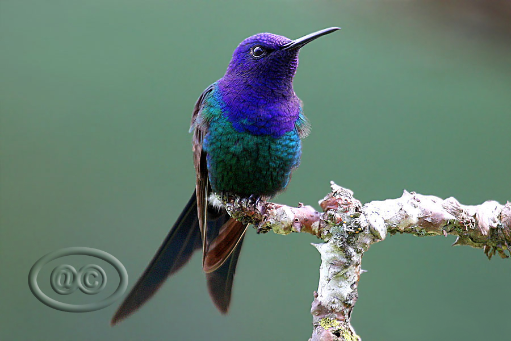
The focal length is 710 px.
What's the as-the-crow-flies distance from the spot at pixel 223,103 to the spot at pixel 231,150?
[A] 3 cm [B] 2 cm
B
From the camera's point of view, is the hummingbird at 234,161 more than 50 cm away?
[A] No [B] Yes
A
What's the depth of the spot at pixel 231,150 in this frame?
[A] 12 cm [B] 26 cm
B
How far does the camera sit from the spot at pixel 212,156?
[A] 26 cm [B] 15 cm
A
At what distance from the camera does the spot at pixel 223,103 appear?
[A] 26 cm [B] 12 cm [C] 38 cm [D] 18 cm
A
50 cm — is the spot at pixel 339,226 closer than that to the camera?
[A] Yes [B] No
A
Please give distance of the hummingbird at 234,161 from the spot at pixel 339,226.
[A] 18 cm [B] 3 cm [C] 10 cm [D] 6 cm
D
